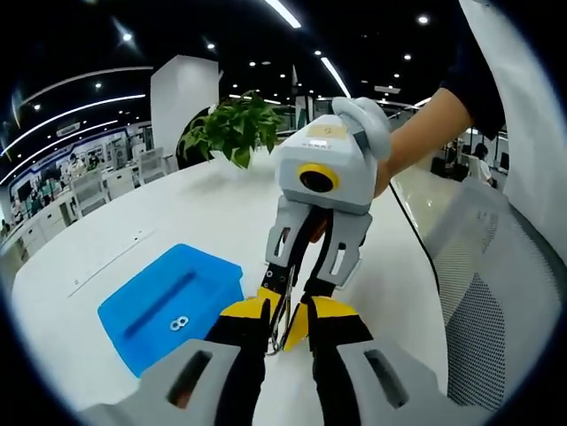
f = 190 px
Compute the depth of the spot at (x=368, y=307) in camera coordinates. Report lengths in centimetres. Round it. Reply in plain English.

The range from the camera to the spot at (x=368, y=307) is 19 cm.

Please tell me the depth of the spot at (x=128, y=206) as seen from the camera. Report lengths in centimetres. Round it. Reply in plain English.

The spot at (x=128, y=206) lies at roughly 54 cm from the camera.

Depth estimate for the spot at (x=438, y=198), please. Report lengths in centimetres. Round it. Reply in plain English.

The scene depth at the spot at (x=438, y=198) is 271 cm.

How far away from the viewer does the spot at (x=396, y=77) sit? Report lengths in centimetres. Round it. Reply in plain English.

The camera is separated from the spot at (x=396, y=77) by 331 cm.

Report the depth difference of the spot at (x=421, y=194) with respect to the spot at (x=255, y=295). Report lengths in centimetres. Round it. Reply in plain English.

Measured from the camera, the spot at (x=421, y=194) sits behind the spot at (x=255, y=295) by 266 cm.

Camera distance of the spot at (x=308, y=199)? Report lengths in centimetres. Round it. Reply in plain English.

The spot at (x=308, y=199) appears at a camera distance of 15 cm.

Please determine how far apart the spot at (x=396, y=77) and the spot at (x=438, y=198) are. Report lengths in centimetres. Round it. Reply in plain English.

The segment joining the spot at (x=396, y=77) and the spot at (x=438, y=198) has a length of 333 cm.

